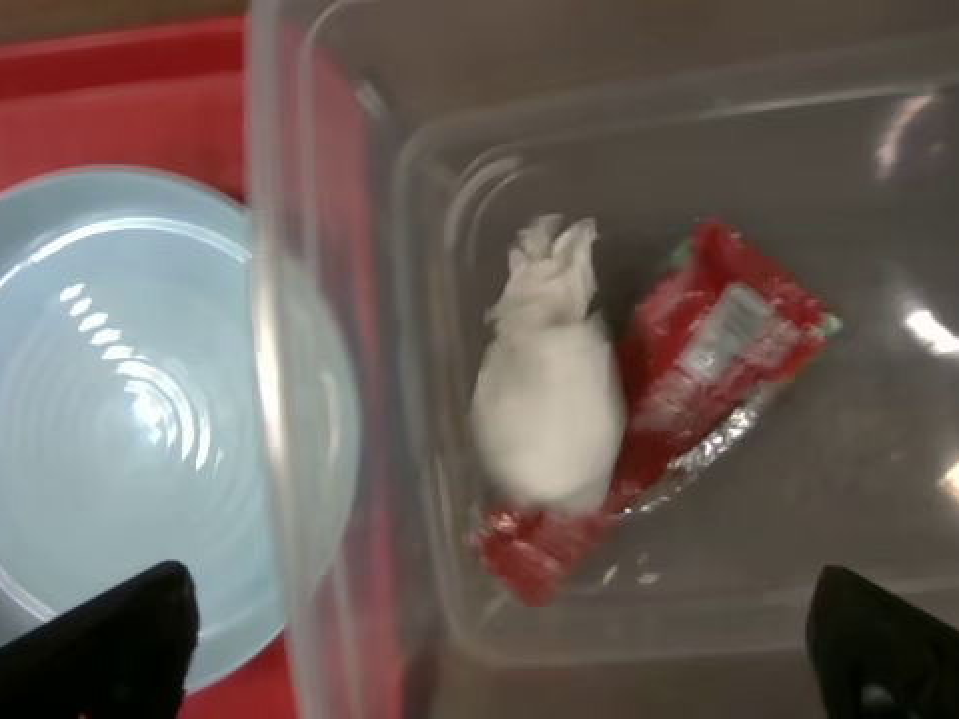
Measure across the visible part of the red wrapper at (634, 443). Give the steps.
Actual size ≈ 13.3 cm
Edges: (516, 593), (776, 266)
Apparent size = √((776 - 516)² + (593 - 266)²) = 418 px
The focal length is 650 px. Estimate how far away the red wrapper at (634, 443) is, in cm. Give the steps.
Depth = focal length · actual size / apparent size = 650 · 13.3 / 418 = 20.7 cm
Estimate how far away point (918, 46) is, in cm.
20.2
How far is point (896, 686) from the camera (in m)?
0.075
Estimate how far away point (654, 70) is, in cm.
19.9
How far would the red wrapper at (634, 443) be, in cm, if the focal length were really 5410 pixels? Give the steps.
Depth = focal length · actual size / apparent size = 5410 · 13.3 / 418 = 172.1 cm
